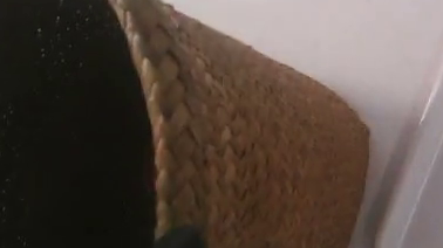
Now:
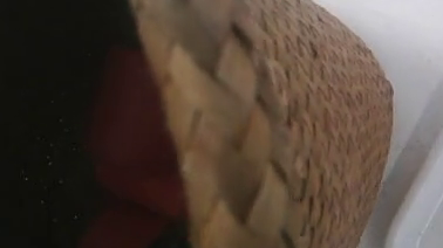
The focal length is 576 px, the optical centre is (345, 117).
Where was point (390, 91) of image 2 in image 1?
[364, 131]
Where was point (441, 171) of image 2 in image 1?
[412, 189]
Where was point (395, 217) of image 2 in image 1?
[382, 229]
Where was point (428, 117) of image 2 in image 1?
[398, 149]
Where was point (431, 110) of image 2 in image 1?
[400, 143]
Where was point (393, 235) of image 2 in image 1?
[382, 243]
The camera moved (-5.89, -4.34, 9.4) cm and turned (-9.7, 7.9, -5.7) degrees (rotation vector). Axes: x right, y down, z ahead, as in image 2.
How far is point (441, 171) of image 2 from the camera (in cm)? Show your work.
In image 1: (412, 189)
Lens distortion: small
Corrected for the turn = (412, 189) rotated by (9.7, -7.9, 5.7) degrees = (329, 93)
Parallax in x = 329 - 441 = -112 px
Pixels from centre = 329 - 345 = -16 px
Depth = (focal length · move right - pixels from centre · move ahead) / parallax = (576 · (-5.89) - (-16) · 9.4) / (-112) = (-3392.64 - (-150.4)) / (-112) = -3242.24 / (-112) = 28.9 cm
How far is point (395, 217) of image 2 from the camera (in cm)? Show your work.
In image 1: (382, 229)
Lens distortion: small
Corrected for the turn = (382, 229) rotated by (9.7, -7.9, 5.7) degrees = (296, 129)
Parallax in x = 296 - 395 = -99 px
Pixels from centre = 296 - 345 = -49 px
Depth = (focal length · move right - pixels from centre · move ahead) / parallax = (576 · (-5.89) - (-49) · 9.4) / (-99) = (-3392.64 - (-460.6)) / (-99) = -2932.04 / (-99) = 29.6 cm
